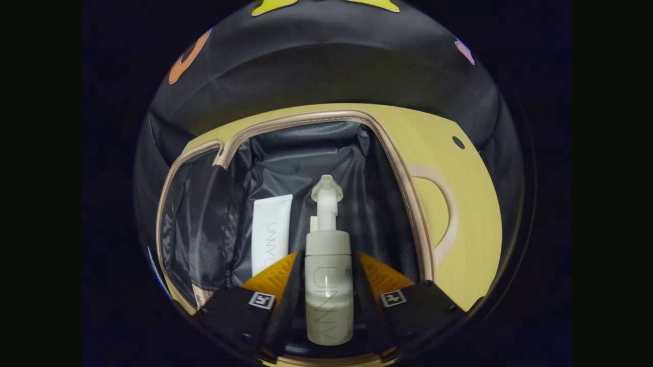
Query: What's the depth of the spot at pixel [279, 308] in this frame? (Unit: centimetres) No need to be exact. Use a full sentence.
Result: The spot at pixel [279, 308] is at a depth of 7 centimetres.
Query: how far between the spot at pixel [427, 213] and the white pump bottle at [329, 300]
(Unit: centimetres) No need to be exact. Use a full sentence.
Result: In the real scene, the spot at pixel [427, 213] and the white pump bottle at [329, 300] are separated by 22 centimetres, point to point.
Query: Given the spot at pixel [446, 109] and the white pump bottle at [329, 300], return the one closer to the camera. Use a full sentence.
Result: Depth-wise, of the spot at pixel [446, 109] and the white pump bottle at [329, 300], the nearer is the white pump bottle at [329, 300].
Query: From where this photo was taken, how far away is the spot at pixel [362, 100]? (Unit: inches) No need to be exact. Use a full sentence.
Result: The estimated depth of the spot at pixel [362, 100] from the camera is 18 inches.
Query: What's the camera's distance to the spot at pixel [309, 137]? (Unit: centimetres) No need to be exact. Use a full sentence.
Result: In camera coordinates, the spot at pixel [309, 137] has a depth of 28 centimetres.
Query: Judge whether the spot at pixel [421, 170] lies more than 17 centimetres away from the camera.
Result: Yes
